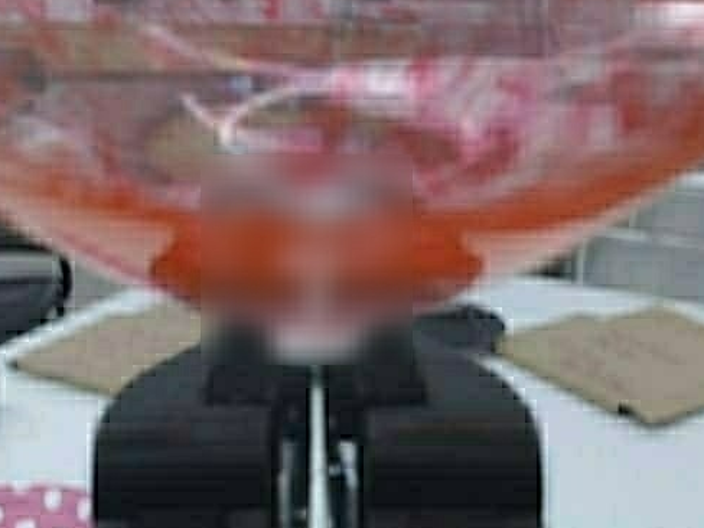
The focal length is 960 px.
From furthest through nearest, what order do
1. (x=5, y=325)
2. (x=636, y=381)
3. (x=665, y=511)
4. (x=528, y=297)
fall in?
(x=5, y=325)
(x=528, y=297)
(x=636, y=381)
(x=665, y=511)

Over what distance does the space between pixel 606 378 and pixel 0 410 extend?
2.144 feet

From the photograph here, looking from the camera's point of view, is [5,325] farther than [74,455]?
Yes

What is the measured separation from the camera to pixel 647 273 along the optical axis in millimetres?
1585

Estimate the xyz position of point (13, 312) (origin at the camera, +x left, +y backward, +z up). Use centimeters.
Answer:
(72.0, -202.2, -10.3)

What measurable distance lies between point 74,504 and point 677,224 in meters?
1.347

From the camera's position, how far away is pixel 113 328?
3.949 feet

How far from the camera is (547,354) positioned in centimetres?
111.0

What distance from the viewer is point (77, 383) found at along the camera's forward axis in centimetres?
105.0

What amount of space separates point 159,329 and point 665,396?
60.4 cm

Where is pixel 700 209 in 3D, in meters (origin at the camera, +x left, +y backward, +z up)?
(-0.648, -1.804, 0.101)

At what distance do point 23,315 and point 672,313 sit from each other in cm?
135.7

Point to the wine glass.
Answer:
[300,90]

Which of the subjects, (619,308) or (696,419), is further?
(619,308)

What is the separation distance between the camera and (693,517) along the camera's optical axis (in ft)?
2.681

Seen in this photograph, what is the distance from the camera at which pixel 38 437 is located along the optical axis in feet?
3.154

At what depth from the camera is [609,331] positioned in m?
1.185

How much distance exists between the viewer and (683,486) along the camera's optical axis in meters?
0.864
